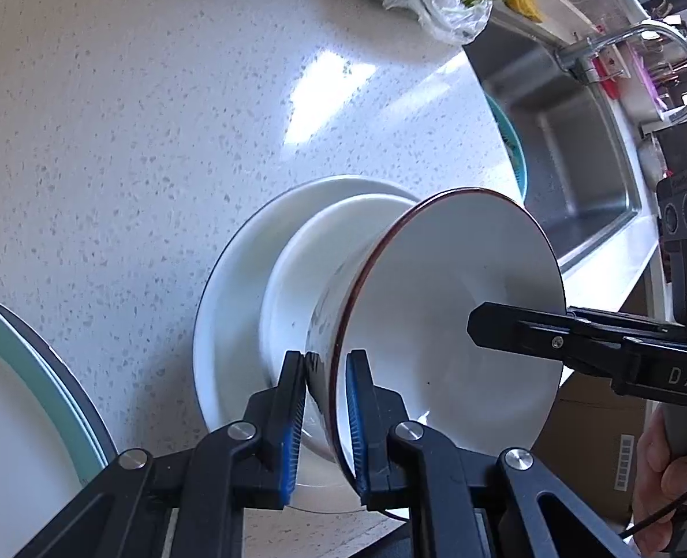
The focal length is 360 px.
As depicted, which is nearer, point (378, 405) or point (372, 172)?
point (378, 405)

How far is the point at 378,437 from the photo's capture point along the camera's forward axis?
0.08 m

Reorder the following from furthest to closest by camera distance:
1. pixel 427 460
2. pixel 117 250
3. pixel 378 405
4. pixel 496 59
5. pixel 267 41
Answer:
pixel 496 59, pixel 267 41, pixel 117 250, pixel 378 405, pixel 427 460

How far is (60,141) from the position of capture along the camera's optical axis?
0.526ft

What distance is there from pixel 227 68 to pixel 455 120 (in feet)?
0.77

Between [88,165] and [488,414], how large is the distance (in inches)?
10.51

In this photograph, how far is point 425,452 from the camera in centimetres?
6.8

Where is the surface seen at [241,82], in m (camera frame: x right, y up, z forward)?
(-0.074, 0.144, 0.225)

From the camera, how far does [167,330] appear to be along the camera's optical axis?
0.637ft

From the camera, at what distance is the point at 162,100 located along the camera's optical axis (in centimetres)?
19.7

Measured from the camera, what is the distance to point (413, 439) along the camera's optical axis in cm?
7.2

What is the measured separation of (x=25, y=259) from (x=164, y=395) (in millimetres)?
122

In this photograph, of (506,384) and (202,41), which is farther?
(202,41)

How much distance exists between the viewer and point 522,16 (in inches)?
20.17

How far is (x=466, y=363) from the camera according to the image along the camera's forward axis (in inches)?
6.31

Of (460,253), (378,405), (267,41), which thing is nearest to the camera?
(378,405)

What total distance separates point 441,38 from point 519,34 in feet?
1.50

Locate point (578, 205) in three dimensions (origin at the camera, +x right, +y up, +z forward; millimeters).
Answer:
(726, 222, 906)

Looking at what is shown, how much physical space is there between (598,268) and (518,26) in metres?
0.52

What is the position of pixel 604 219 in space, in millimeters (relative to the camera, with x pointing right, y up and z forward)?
(719, 158, 778)

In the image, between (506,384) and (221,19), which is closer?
(506,384)

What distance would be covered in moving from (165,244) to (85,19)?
0.20m

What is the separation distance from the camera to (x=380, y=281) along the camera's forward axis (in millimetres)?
141
